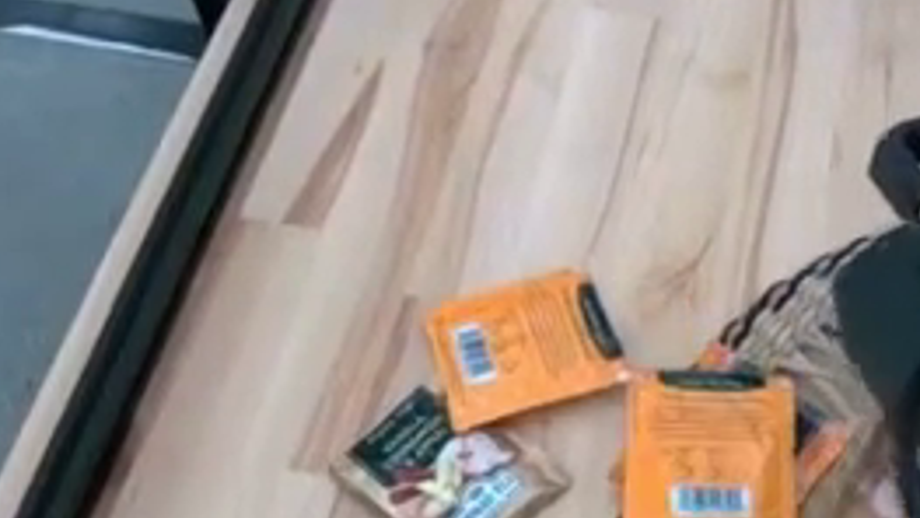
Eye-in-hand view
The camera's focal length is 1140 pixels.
**Question:** Hey, how wide's the orange sachet located at (x=526, y=348) (cm)?
**Answer:** 7.4

**Question:** please estimate depth for the dark label located at (x=407, y=435)
Give it in cm.
**Answer:** 46.1

**Question:** Say how far the dark label located at (x=407, y=435) is from the orange sachet located at (x=526, y=348). Give it in cm.
**Answer:** 6.1

